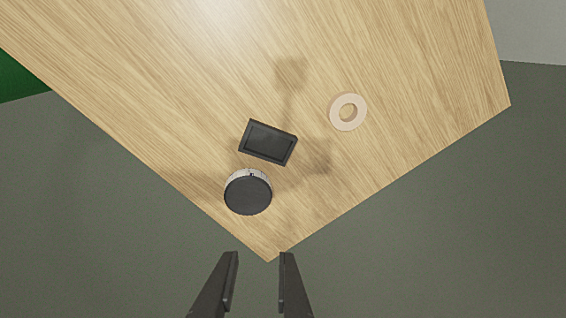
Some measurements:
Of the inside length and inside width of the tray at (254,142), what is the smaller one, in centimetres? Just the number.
4
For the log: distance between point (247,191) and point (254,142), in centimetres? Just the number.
8
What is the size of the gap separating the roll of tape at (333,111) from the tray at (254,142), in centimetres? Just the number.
6
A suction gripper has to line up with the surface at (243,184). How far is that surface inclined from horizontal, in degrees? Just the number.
1
